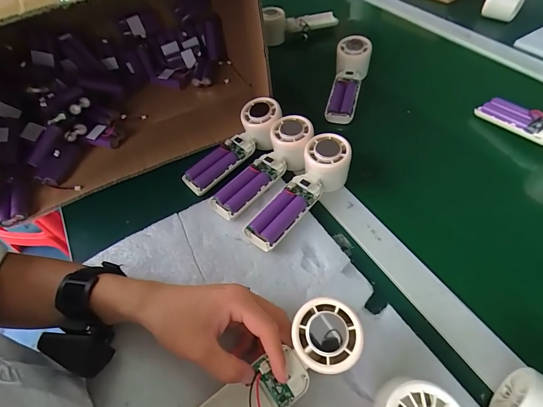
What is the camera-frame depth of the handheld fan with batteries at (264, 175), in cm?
39.4
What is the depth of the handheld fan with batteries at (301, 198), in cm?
37.1
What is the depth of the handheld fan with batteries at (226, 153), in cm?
43.8
